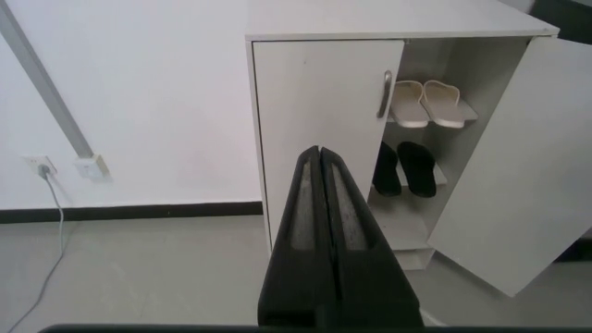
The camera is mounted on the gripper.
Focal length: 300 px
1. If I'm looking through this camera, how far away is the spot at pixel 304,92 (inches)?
23.8 in
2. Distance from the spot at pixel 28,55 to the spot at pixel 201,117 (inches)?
18.8 in
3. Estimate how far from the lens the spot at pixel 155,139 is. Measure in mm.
1050 mm
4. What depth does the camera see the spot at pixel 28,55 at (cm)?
83.0 cm
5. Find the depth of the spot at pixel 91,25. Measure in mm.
802 mm
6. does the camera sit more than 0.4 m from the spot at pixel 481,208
yes
